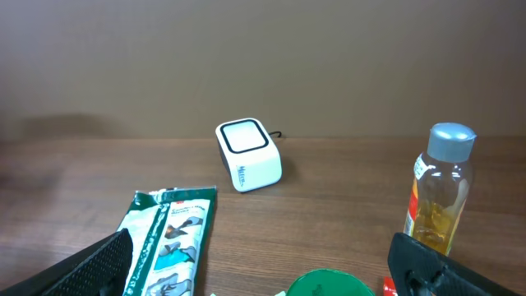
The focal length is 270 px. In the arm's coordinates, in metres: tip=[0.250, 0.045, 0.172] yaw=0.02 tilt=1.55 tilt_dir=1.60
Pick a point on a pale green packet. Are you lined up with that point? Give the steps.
Pale green packet: pixel (168, 218)
Where the gripper would land if lowered vertically: below the picture
Gap right in the picture ~ -0.150 m
Gap up in the picture ~ 0.230 m
Picture right, in the arm's axes = (cos(yaw), sin(yaw)) = (cos(0.02), sin(0.02)) = (1.000, 0.020)
Picture up, in the arm's axes = (-sin(yaw), cos(yaw)) = (-0.020, 1.000)
Move = gap right * picture right + gap up * picture up = -0.150 * (1.000, 0.020) + 0.230 * (-0.020, 1.000) = (-0.155, 0.227) m
Goal = tip + move = (0.250, 0.045) + (-0.155, 0.227) = (0.095, 0.272) m
Length of the move = sqrt((-0.155)**2 + 0.227**2) = 0.275 m
Lined up (within 0.02 m)? 0.275 >= 0.02, so no
